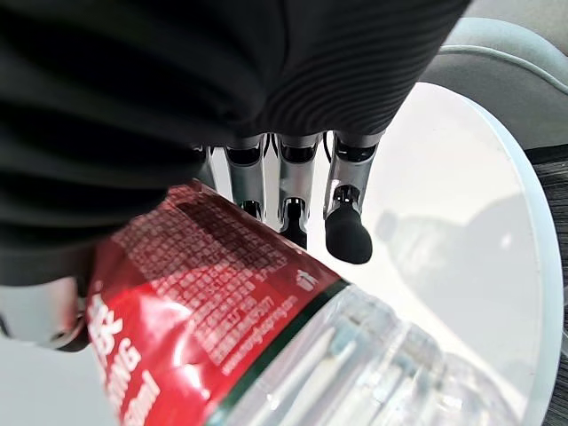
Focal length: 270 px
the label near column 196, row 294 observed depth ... 71 millimetres.
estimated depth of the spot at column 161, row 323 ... 69 millimetres.
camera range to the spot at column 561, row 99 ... 350 millimetres.
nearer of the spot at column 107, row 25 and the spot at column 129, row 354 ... The spot at column 107, row 25.
